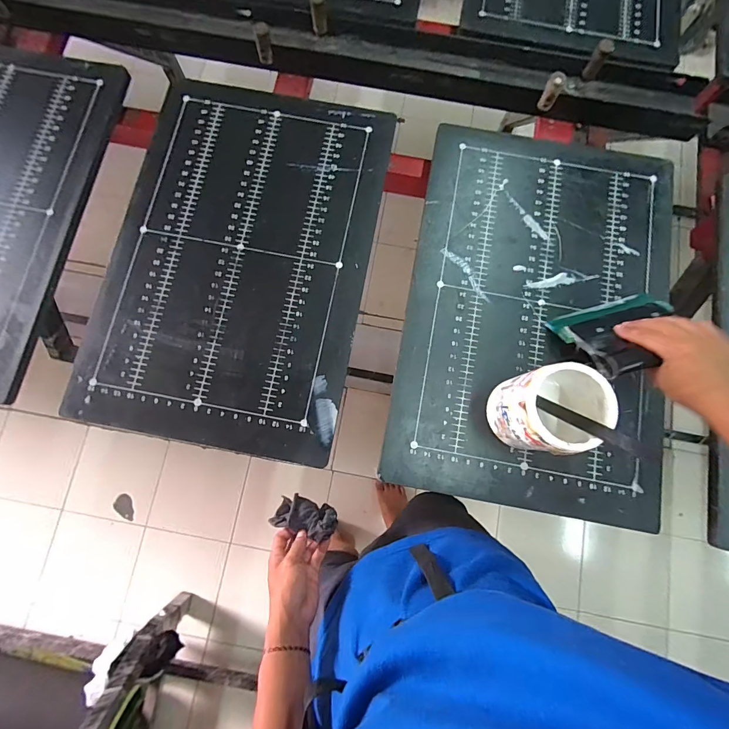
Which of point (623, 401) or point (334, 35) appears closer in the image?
point (623, 401)

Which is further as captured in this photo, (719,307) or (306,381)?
(719,307)

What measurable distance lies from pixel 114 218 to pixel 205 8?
0.42 m

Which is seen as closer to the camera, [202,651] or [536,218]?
[536,218]

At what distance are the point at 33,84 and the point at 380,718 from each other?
1.03 m

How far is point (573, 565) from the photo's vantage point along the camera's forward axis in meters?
1.38

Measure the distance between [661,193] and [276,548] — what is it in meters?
0.84

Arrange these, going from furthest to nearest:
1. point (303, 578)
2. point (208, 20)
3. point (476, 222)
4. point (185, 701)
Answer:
point (185, 701) > point (208, 20) > point (476, 222) > point (303, 578)

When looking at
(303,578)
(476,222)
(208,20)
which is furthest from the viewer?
(208,20)

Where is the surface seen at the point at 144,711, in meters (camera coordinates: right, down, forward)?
(-0.731, 1.154, 1.232)

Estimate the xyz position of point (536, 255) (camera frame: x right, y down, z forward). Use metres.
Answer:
(0.277, -0.176, 0.596)

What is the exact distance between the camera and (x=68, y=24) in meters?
0.69

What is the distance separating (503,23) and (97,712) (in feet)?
5.74

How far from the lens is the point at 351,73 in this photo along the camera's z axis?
0.67m

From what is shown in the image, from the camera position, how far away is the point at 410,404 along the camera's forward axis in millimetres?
549

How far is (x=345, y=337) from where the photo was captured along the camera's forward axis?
1.865ft

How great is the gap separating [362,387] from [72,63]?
111.4 cm

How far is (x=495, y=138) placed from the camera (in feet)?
2.11

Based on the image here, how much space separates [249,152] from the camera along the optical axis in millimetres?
624

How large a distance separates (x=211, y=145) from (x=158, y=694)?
1666 millimetres

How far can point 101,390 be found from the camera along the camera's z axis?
21.65 inches

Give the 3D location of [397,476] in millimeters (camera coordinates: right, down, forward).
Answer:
(46, 159, 528)

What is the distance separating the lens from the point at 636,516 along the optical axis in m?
0.53
